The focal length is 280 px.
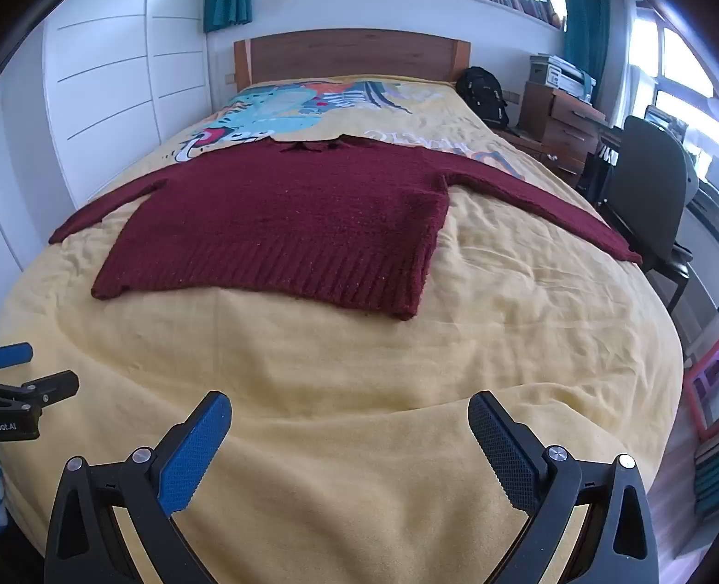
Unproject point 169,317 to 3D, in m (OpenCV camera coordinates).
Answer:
(-0.188, 0.023, 0.236)

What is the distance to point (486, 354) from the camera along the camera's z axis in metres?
0.221

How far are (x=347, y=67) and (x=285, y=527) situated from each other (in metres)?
2.052

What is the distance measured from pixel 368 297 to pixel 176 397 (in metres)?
0.189

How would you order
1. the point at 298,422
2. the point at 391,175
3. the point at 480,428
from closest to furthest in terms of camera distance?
the point at 480,428 → the point at 298,422 → the point at 391,175

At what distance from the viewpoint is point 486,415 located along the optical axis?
3.50 inches

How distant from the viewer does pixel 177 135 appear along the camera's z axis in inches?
35.57

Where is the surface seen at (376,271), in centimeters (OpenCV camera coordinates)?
(1.6, -1.9, 26.6)

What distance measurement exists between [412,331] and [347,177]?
27.4 centimetres

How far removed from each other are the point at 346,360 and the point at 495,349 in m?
0.130

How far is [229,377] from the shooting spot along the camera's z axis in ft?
0.665

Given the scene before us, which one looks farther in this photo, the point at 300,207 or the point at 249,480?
the point at 300,207

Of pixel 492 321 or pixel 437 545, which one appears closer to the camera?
pixel 437 545

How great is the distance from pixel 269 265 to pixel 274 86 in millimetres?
1694

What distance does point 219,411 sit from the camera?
9.2cm

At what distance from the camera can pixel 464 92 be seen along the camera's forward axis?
1343mm

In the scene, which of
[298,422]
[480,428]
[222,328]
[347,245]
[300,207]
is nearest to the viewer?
[480,428]

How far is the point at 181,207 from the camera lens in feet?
1.181

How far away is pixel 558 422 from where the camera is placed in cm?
16.8

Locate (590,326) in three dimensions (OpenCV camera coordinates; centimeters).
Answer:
(25.9, 3.4, 23.8)

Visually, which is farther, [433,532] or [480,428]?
[433,532]

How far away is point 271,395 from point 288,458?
0.051 metres

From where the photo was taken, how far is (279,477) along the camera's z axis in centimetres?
14.8
